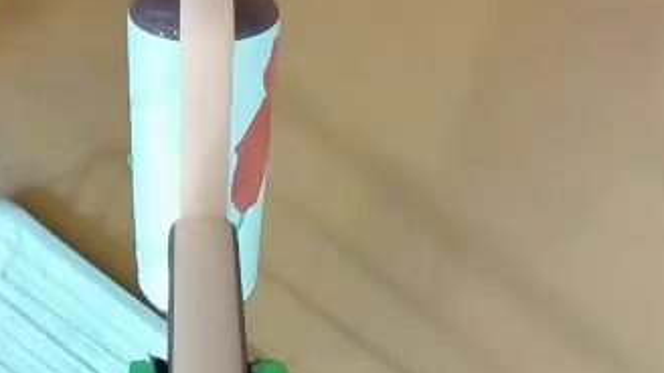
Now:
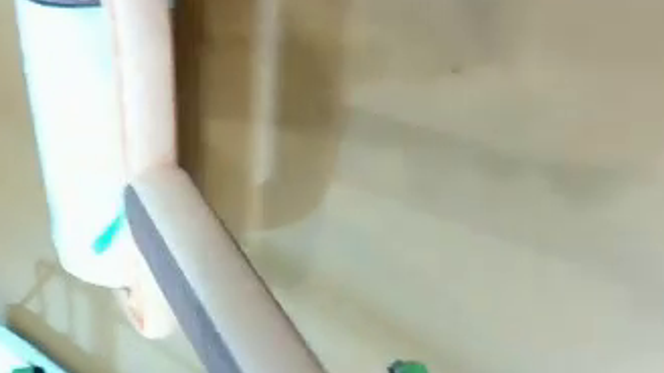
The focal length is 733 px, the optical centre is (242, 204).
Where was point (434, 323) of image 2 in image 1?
[490, 205]
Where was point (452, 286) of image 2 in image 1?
[515, 181]
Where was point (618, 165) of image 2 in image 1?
[644, 122]
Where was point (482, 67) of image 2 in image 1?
[591, 55]
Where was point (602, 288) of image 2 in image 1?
[610, 192]
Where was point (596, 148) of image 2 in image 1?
[635, 111]
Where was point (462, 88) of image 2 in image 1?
[575, 63]
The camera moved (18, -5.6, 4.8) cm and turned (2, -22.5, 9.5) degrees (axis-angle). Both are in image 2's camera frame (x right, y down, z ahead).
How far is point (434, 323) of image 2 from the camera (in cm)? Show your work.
Same point in image 1: (490, 205)
Lens distortion: too large to triangulate
Estimated depth: about 22.0 cm
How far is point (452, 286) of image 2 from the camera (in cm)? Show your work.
Same point in image 1: (515, 181)
Lens distortion: too large to triangulate
Estimated depth: about 20.7 cm
